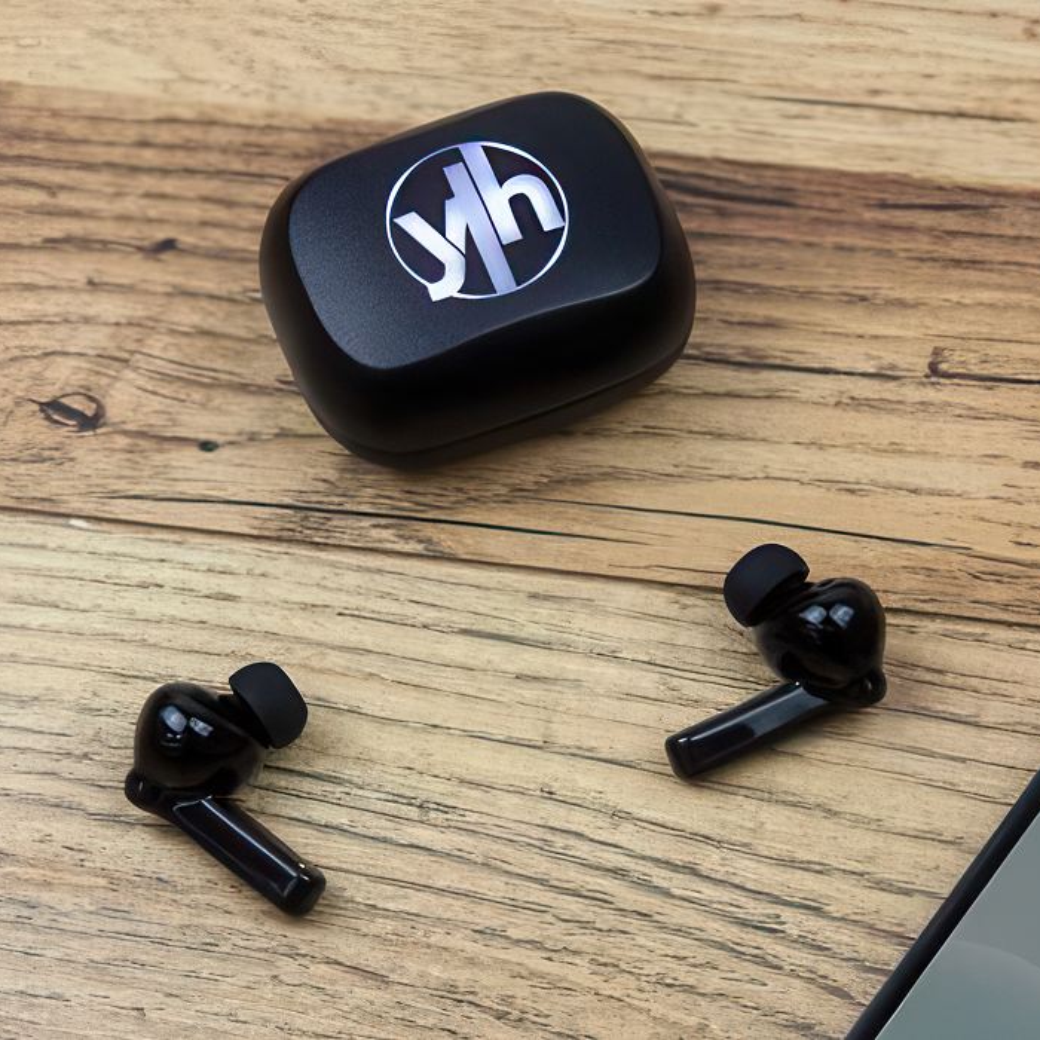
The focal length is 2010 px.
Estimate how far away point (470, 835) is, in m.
0.27
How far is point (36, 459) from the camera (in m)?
0.29
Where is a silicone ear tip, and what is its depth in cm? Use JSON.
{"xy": [759, 580], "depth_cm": 26.8}
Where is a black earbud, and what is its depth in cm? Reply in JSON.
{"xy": [216, 768], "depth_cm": 26.3}
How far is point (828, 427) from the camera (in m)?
0.29
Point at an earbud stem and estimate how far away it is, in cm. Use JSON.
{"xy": [742, 728], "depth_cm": 26.8}
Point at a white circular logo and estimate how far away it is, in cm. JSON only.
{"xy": [477, 220], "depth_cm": 27.0}
